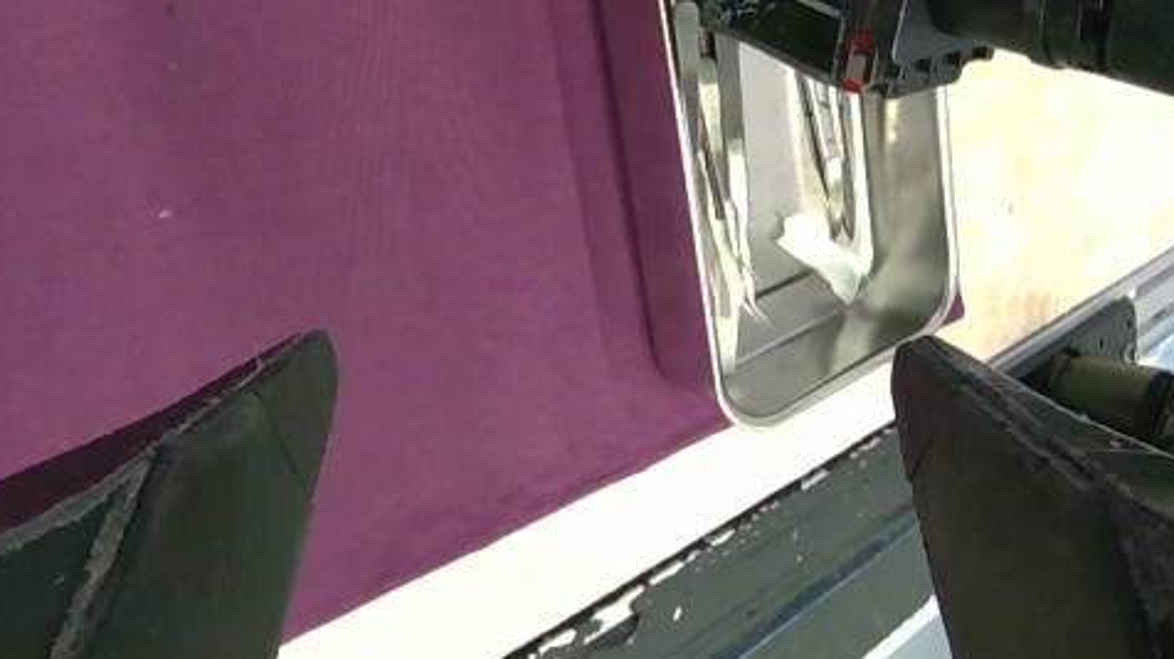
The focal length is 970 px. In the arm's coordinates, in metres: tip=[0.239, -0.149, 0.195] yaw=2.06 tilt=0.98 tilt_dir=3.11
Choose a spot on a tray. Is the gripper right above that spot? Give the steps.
Tray: at (933, 290)
Spot straight below the gripper: (269, 270)
Gap right in the picture ≈ 0.300 m
Gap up in the picture ≈ -0.026 m
Picture right, in the arm's axes = (cos(yaw), sin(yaw)) = (cos(2.06), sin(2.06)) = (-0.470, 0.883)
Picture up, in the arm's axes = (-sin(yaw), cos(yaw)) = (-0.883, -0.470)
Move = gap right × picture right + gap up × picture up = 0.300 × (-0.470, 0.883) + (-0.026) × (-0.883, -0.470) = (-0.118, 0.277) m
Goal = tip + move = (0.239, -0.149) + (-0.118, 0.277) = (0.121, 0.128) m
Length of the move = √((-0.118)² + 0.277²) = 0.301 m
Lined up (within 0.02 m)? 0.301 ≥ 0.02, so no
